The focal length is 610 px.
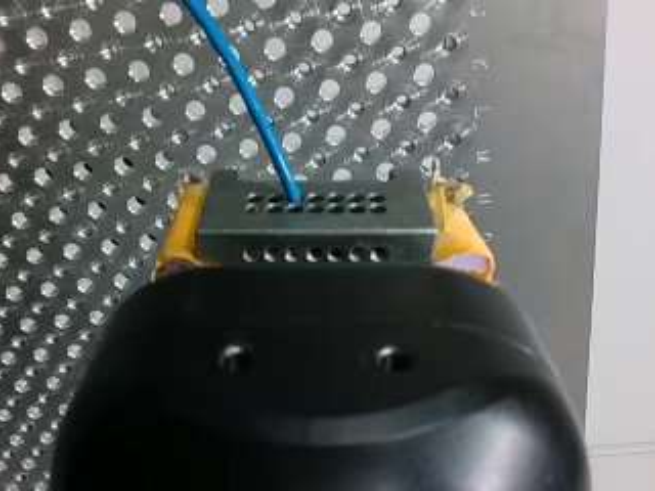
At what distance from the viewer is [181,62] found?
0.263m

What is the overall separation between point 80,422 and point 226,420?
2.0 centimetres

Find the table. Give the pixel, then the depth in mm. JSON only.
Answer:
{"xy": [541, 123], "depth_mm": 272}

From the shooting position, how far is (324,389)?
72 millimetres

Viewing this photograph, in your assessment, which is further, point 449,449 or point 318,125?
point 318,125

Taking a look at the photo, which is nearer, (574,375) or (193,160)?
(193,160)

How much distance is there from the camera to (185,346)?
78mm

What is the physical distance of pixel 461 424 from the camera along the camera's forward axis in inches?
2.75

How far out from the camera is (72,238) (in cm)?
30.3

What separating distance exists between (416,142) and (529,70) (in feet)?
0.176

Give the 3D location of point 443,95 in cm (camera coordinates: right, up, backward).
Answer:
(4.9, 6.4, -26.7)

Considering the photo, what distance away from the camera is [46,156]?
0.931ft

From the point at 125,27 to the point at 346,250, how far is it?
0.610 ft

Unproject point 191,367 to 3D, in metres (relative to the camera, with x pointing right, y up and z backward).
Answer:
(-0.017, -0.015, -0.075)

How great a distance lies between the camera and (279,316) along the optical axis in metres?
0.083

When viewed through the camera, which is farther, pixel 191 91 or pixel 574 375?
pixel 574 375

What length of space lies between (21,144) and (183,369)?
249mm

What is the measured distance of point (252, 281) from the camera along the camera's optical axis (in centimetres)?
8.9
